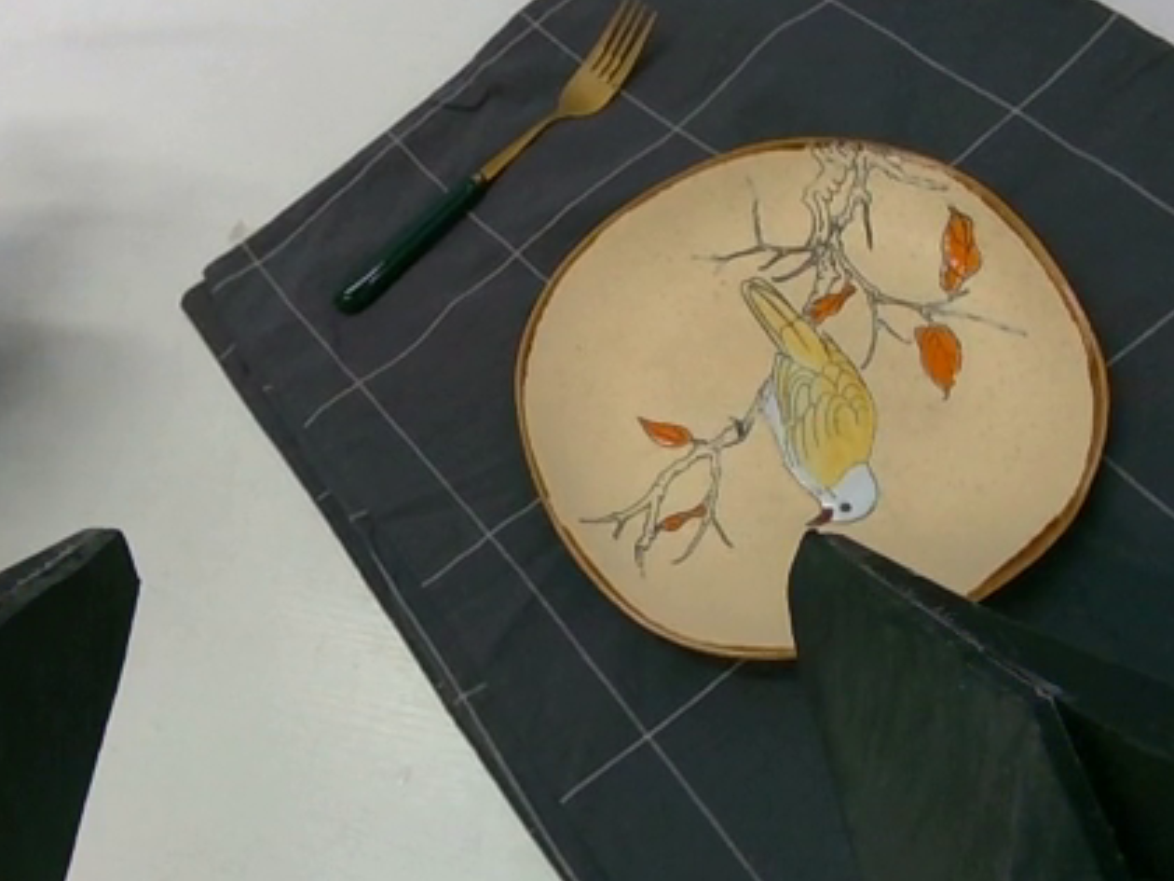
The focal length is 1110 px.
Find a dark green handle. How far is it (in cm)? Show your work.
Position in the image: (448, 211)
Edges: (341, 311), (479, 180)
Size in the image = √((479 - 341)² + (311 - 180)²) = 190 px
Real size ≈ 8.5 cm
Depth = focal length × real size / size in the image = 1110 × 8.5 / 190 = 49.7 cm
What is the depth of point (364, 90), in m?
0.553
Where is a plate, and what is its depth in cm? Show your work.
Position in the image: (820, 331)
Edges: (536, 475), (1077, 305)
Size in the image = √((1077 - 536)² + (475 - 305)²) = 567 px
Real size ≈ 19.3 cm
Depth = focal length × real size / size in the image = 1110 × 19.3 / 567 = 37.8 cm
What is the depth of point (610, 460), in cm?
41.4
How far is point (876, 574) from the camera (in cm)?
11.9
